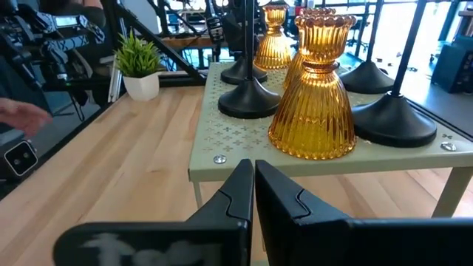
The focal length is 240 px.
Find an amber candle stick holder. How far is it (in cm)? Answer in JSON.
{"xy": [311, 133], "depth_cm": 17.1}
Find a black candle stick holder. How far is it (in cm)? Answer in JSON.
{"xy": [248, 103], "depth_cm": 23.6}
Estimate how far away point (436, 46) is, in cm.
370.7
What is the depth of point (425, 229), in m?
0.035
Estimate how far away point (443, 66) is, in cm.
304.5
